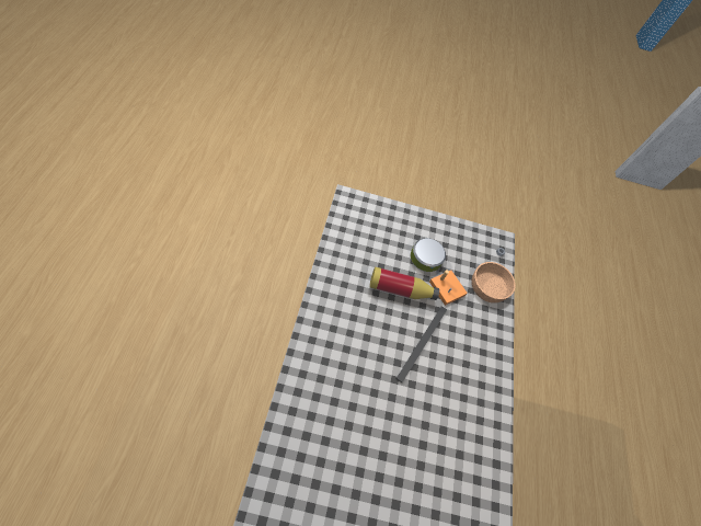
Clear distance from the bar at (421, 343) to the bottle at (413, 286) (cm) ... 2
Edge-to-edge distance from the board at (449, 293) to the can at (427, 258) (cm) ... 2
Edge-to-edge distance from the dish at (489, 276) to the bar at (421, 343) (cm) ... 10
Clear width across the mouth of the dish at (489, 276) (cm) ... 10
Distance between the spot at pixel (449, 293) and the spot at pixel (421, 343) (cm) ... 15
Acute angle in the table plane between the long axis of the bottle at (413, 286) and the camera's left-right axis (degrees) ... 12
